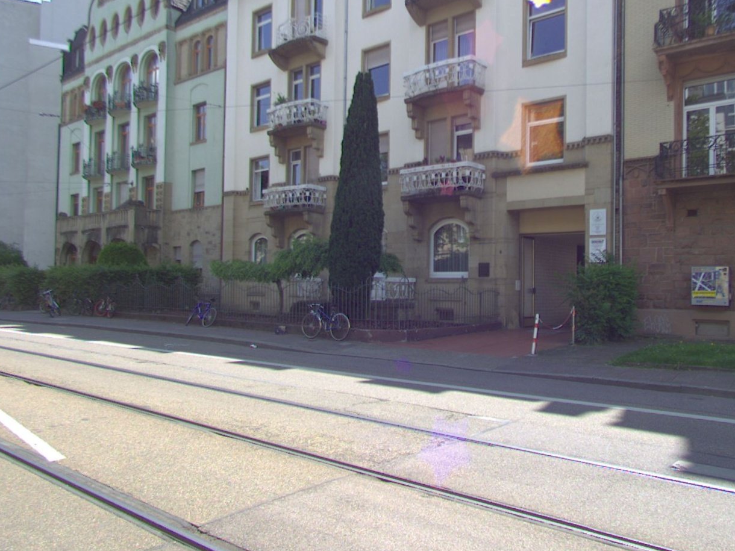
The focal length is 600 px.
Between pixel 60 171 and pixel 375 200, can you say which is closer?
pixel 375 200

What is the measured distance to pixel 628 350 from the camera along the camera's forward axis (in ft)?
45.2

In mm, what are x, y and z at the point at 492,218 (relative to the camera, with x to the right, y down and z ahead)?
(4184, -1834, 19752)

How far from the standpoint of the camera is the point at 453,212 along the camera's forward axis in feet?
68.3

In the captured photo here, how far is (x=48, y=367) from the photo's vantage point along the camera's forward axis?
37.8ft

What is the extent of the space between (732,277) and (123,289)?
23188mm

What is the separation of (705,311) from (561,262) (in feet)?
24.6

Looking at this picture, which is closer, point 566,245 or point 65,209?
point 566,245

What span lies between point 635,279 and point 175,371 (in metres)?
12.3

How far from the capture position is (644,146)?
54.7 ft

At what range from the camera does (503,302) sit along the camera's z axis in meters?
19.5

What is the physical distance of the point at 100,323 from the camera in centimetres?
2387

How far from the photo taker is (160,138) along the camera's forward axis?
111ft

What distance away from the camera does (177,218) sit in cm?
3348

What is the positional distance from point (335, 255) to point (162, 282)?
13.7 m

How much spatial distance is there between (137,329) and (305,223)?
24.5 ft

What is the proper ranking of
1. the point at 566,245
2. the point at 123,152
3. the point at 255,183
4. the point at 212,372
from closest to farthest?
the point at 212,372 < the point at 566,245 < the point at 255,183 < the point at 123,152

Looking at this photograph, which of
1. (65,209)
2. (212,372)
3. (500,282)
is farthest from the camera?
(65,209)

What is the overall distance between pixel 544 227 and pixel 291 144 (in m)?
12.5

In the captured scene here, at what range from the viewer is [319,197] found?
25246 mm

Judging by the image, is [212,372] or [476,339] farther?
[476,339]

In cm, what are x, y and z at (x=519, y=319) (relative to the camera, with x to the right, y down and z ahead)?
(516, 145, 1993)

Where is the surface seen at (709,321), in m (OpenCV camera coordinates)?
(9.20, 1.21, 15.43)
